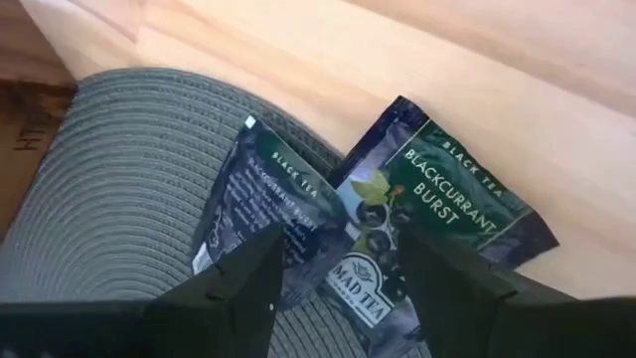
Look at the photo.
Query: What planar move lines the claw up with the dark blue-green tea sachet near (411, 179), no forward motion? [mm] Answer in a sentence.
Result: The sideways and vertical offset from the gripper's axis to the dark blue-green tea sachet near (411, 179) is 20 mm right and 20 mm up.
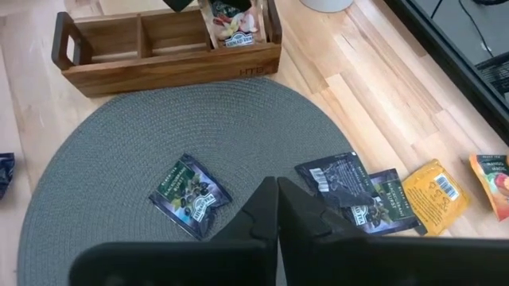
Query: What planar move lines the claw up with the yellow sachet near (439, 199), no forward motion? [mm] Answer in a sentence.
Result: The sideways and vertical offset from the gripper's axis to the yellow sachet near (439, 199) is 196 mm right and 101 mm down.
